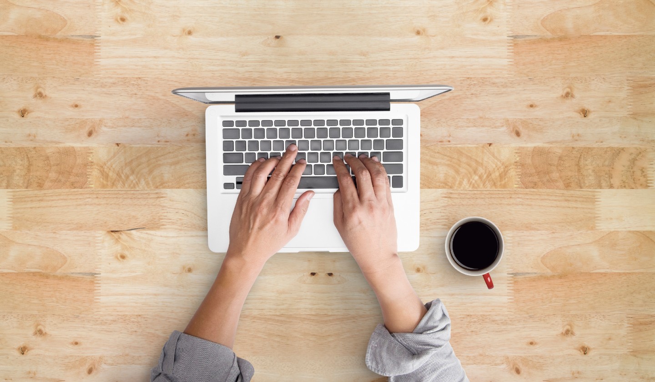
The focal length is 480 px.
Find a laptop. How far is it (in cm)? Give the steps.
Location: (315, 144)
Edge pixels: (208, 148), (420, 150)
Size in pixels = sqrt((420 - 208)^2 + (150 - 148)^2) = 212 px
Real size ≈ 30.8 cm
Distance from the camera = focal length * real size / size in pixels = 480 * 30.8 / 212 = 69.7 cm
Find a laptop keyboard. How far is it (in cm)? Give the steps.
Location: (314, 146)
Edge pixels: (223, 146), (405, 145)
Size in pixels = sqrt((405 - 223)^2 + (146 - 145)^2) = 182 px
Real size ≈ 26.4 cm
Distance from the camera = focal length * real size / size in pixels = 480 * 26.4 / 182 = 69.6 cm
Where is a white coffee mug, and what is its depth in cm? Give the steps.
Location: (479, 271)
Edge pixels: (463, 218), (491, 288)
Size in pixels = sqrt((491 - 463)^2 + (288 - 218)^2) = 75 px
Real size ≈ 11.1 cm
Distance from the camera = focal length * real size / size in pixels = 480 * 11.1 / 75 = 71.0 cm
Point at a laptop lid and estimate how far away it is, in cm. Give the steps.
Location: (270, 91)
Edge pixels: (174, 93), (451, 89)
Size in pixels = sqrt((451 - 174)^2 + (93 - 89)^2) = 277 px
Real size ≈ 38.6 cm
Distance from the camera = focal length * real size / size in pixels = 480 * 38.6 / 277 = 66.9 cm
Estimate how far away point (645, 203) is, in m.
0.749
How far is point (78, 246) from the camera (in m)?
0.749
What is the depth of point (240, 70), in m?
0.739
